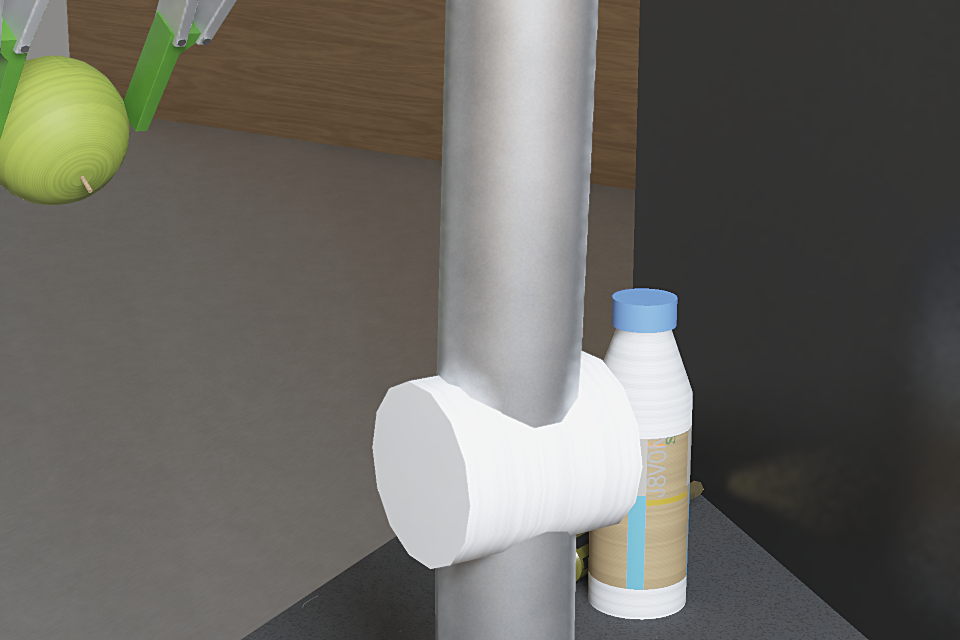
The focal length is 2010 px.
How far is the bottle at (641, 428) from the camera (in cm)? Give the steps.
Physical size ≈ 15.6 cm
Edge pixels: (635, 618), (647, 289)
Size in the image = √((647 − 635)² + (618 − 289)²) = 329 px
Distance = focal length × physical size ÷ size in the image = 2010 × 15.6 ÷ 329 = 95.3 cm
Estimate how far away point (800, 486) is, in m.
0.984
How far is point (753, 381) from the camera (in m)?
1.027
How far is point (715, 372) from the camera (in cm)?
107.2
